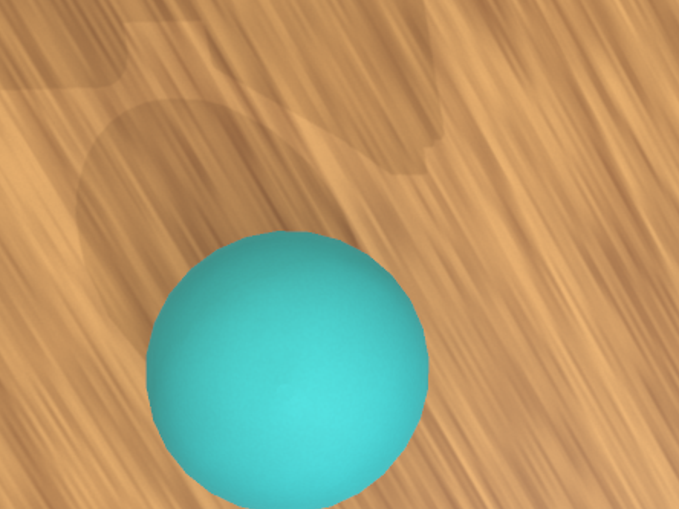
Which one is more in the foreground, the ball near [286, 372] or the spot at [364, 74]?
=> the ball near [286, 372]
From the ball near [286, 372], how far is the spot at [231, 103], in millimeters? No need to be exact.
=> 95 mm
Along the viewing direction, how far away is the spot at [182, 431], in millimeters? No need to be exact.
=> 165 mm
